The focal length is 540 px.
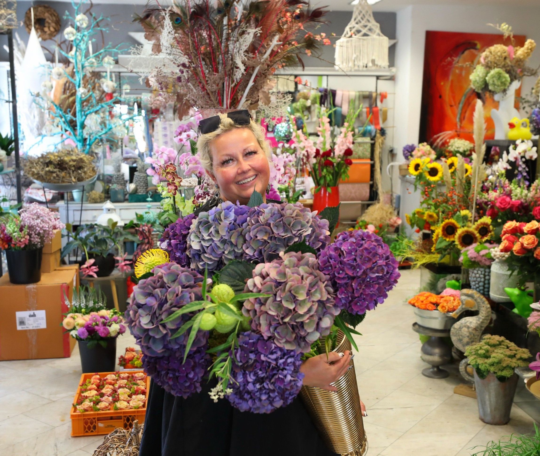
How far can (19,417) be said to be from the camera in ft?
9.71

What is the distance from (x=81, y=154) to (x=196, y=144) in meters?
2.65

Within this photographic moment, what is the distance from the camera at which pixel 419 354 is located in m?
3.88

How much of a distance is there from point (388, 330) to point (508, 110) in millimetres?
2001

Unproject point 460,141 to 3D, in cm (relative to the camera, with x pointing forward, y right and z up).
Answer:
(587, 206, 94)

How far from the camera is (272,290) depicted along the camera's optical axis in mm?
927

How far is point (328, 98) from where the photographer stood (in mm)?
6922

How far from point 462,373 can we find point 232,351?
2645 mm

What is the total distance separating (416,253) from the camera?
4.25 m

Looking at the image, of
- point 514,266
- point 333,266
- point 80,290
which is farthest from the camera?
point 80,290

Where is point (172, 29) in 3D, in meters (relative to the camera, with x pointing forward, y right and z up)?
(2.06, -0.37, 0.75)

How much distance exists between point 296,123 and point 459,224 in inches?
134

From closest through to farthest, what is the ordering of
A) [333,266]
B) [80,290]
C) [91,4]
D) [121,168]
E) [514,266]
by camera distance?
[333,266]
[514,266]
[80,290]
[91,4]
[121,168]

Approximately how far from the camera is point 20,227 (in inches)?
143

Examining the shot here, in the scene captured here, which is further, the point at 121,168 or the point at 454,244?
the point at 121,168

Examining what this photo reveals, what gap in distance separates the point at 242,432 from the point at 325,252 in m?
0.48

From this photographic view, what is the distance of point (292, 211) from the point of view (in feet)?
3.48

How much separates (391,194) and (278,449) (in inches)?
249

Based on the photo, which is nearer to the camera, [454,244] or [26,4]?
[454,244]

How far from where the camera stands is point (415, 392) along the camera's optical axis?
3.27 metres

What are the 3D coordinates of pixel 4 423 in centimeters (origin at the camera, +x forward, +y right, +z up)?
(289, -142, -104)

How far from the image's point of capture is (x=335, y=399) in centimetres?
120

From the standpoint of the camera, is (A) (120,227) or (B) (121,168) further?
(B) (121,168)
